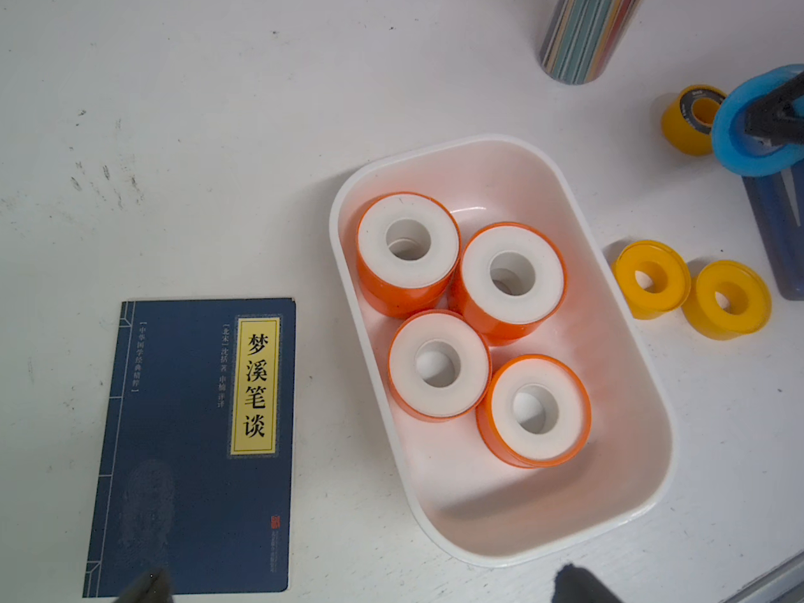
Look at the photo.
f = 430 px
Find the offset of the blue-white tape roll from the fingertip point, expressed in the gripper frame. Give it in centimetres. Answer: 22.8 centimeters to the right, 7.3 centimeters up and 23.7 centimeters forward, gripper frame.
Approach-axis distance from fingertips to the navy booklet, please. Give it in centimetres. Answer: 16.6 centimeters along the approach axis.
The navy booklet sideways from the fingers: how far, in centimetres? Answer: It's 12.2 centimeters to the left.
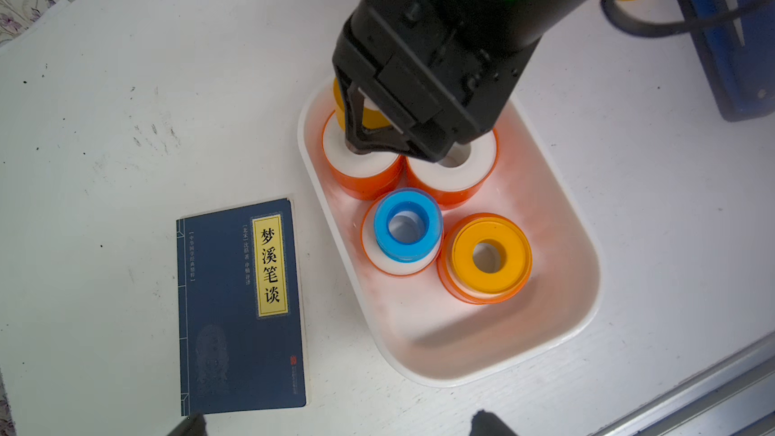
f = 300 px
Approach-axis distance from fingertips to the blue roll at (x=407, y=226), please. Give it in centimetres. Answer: 17.8 centimeters along the approach axis.
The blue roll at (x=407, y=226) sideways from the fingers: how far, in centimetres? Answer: It's 5.1 centimeters to the right.
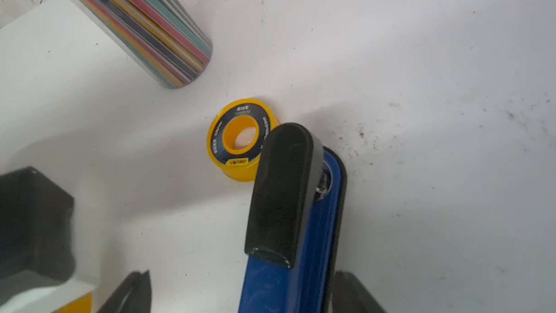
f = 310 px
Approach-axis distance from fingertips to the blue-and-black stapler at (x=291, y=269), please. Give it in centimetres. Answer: 3.0 centimeters along the approach axis.
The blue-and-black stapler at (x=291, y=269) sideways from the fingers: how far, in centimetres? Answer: It's 2.5 centimeters to the right.
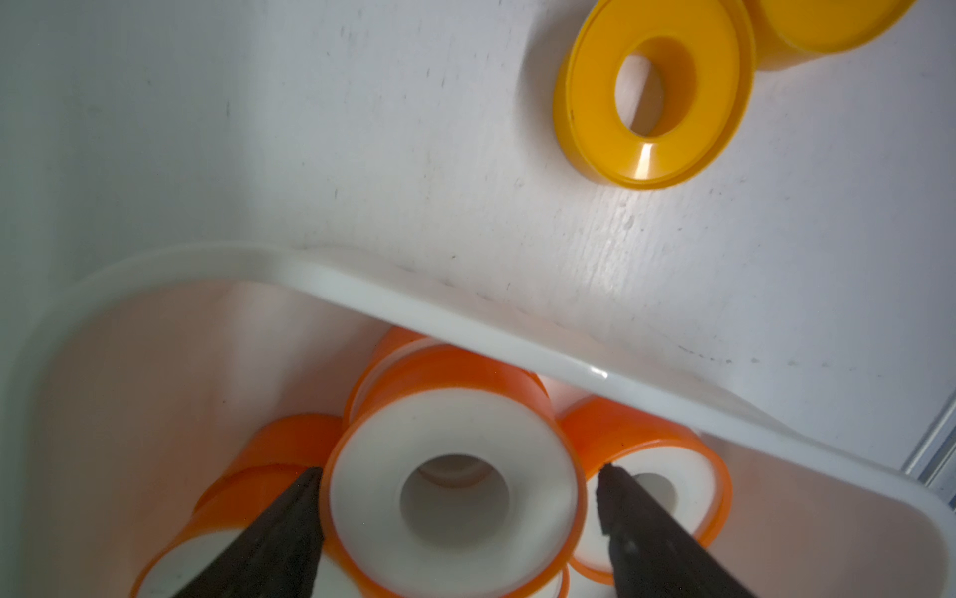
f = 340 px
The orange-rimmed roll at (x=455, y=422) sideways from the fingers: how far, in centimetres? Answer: It's 0.4 centimeters to the left.
